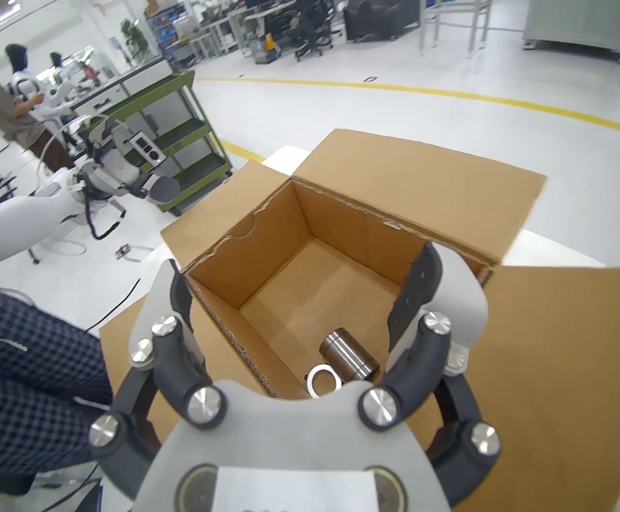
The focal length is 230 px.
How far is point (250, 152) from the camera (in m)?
2.251
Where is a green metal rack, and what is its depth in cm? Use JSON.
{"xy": [214, 166], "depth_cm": 187.3}
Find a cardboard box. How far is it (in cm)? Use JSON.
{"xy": [283, 260], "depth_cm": 46.8}
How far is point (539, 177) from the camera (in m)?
0.222
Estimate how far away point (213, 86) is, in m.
4.235
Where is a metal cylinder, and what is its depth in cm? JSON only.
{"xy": [341, 351], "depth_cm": 30.6}
